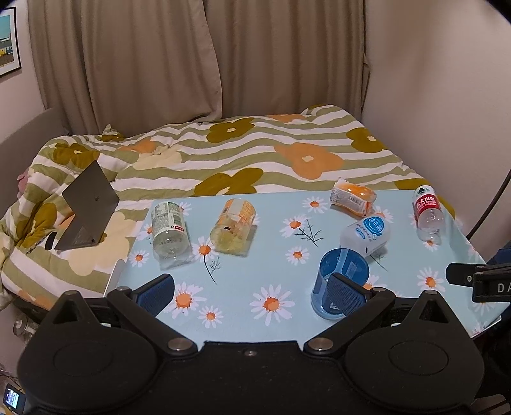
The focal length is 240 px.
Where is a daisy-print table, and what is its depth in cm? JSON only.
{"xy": [256, 265], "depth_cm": 38.6}
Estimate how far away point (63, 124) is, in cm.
121.6
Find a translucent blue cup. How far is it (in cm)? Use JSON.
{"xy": [352, 264], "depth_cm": 28.6}
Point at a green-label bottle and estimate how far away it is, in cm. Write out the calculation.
Location: (168, 233)
Edge pixels: (152, 233), (185, 225)
Span in pixels = sqrt((185 - 152)^2 + (233 - 225)^2) = 34 px
True span ≈ 5.7 cm
Distance = focal length * true span / span in pixels = 240 * 5.7 / 34 = 40.2 cm
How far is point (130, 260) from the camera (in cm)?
39.6
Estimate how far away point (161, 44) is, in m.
1.041
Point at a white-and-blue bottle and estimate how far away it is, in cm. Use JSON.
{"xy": [365, 234], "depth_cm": 34.1}
